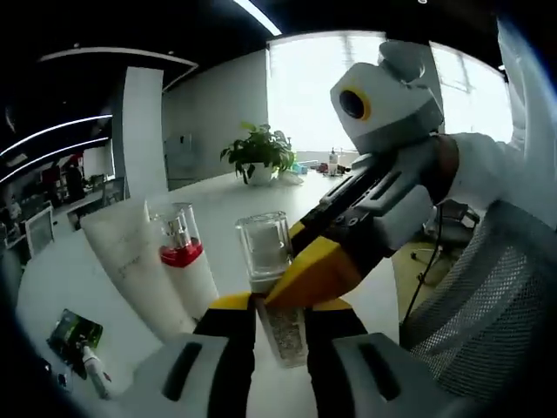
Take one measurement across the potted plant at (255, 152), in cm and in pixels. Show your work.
Real span: about 29.2 cm
Edge pixels: (238, 139), (281, 171)
Apparent span = sqrt((281 - 238)^2 + (171 - 139)^2) = 54 px
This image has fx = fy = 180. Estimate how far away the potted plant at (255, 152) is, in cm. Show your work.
Depth = focal length * real span / apparent span = 180 * 29.2 / 54 = 97.3 cm
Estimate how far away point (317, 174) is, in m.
1.267
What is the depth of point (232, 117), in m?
2.485
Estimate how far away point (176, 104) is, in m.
2.770
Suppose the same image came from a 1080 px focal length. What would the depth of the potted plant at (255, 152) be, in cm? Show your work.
Depth = focal length * real span / apparent span = 1080 * 29.2 / 54 = 584.0 cm
